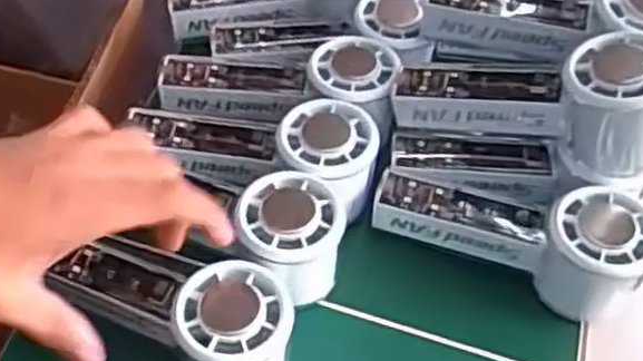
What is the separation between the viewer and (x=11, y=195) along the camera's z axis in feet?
1.079

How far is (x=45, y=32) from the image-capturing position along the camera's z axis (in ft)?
2.739

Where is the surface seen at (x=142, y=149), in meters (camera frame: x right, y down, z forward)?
(-0.089, -0.015, 0.392)

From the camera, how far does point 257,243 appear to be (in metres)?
0.407

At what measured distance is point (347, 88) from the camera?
47.8 centimetres

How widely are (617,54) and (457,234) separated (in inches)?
5.06

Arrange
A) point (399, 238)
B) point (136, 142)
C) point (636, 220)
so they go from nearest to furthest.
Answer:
1. point (136, 142)
2. point (636, 220)
3. point (399, 238)

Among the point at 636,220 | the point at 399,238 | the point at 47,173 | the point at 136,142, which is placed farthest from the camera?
the point at 399,238

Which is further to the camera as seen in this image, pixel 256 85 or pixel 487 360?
pixel 256 85

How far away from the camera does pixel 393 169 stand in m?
0.476

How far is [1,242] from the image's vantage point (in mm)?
327

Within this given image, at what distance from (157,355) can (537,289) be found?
8.56 inches

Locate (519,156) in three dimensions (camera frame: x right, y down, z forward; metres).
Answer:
(0.117, -0.014, 0.483)

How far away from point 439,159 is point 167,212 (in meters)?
0.188

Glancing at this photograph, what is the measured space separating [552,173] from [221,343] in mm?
225

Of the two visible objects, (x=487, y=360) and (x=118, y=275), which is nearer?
(x=118, y=275)

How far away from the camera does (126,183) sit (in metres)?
0.361

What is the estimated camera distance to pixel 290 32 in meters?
0.537

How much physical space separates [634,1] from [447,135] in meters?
0.126

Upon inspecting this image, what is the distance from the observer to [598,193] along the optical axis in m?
0.447

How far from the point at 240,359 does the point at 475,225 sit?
16.4 cm

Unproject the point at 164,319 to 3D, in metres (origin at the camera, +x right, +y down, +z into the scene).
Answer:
(-0.079, 0.070, 0.396)
